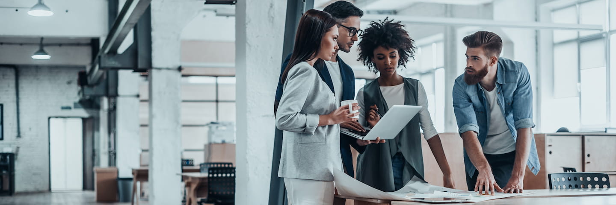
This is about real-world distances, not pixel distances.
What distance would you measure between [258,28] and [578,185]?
2103 mm

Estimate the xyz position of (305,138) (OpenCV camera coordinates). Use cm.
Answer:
(-1, 13, 223)

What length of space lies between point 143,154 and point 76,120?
3.71 metres

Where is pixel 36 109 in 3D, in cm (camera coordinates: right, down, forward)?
(-766, 21, 1670)

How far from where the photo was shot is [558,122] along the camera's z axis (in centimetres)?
1108

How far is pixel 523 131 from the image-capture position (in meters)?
2.79

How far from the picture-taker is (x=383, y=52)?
2.82 metres

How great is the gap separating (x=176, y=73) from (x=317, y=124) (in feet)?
20.0

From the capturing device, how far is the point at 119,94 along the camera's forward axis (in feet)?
40.9

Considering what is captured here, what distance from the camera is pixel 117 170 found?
1271 centimetres

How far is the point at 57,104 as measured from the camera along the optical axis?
1691 centimetres

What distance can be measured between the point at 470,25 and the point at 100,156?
12.3m

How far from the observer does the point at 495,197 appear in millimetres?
2279

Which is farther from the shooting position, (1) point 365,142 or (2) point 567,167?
(2) point 567,167

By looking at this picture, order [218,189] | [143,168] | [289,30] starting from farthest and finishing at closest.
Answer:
[143,168]
[218,189]
[289,30]

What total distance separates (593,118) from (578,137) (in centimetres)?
518

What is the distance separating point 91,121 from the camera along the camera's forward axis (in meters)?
17.4

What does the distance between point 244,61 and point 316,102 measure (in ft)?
5.26

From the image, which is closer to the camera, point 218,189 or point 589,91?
point 218,189

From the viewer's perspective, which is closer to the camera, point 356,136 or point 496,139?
point 356,136

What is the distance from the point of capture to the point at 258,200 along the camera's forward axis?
3.76m

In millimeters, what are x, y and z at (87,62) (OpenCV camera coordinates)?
(-5529, -1005, 14867)

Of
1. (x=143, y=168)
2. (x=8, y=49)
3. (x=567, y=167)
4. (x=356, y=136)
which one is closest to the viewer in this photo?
(x=356, y=136)
